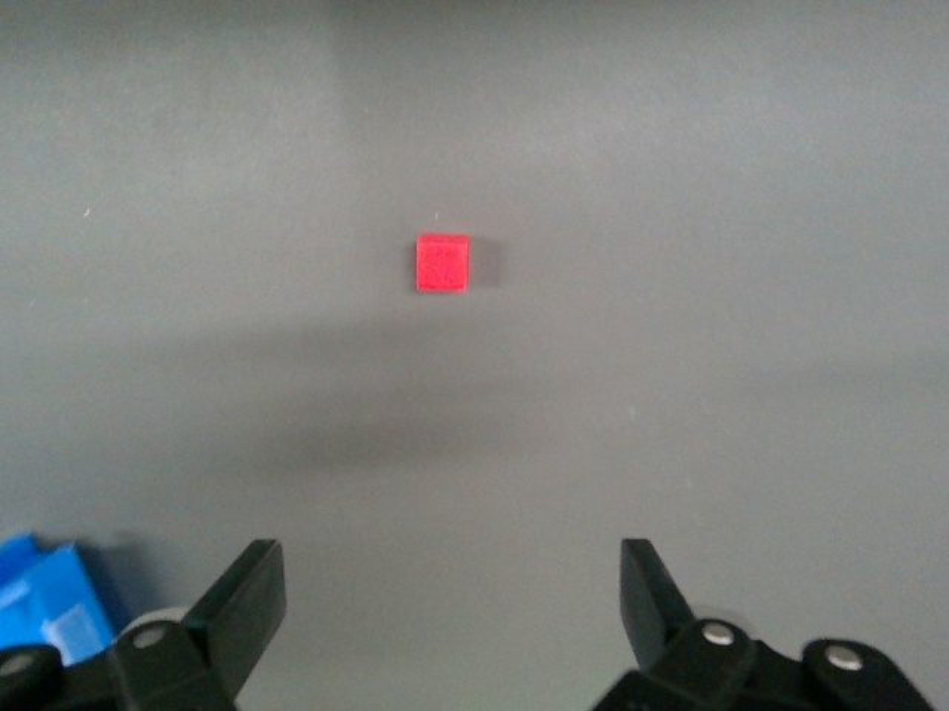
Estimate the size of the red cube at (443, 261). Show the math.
Physical size ≈ 4.0 cm
Endpoints: (443, 234), (443, 291)
Size in pixels = 291 - 234 = 57 px
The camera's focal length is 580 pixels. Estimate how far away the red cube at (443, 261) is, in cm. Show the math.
Distance from the camera = focal length · physical size / size in pixels = 580 · 4.0 / 57 = 40.7 cm
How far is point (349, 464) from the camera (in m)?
0.492
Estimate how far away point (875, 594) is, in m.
0.517
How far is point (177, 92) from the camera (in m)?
0.407
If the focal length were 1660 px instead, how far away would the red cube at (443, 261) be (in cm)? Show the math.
Distance from the camera = focal length · physical size / size in pixels = 1660 · 4.0 / 57 = 116.5 cm
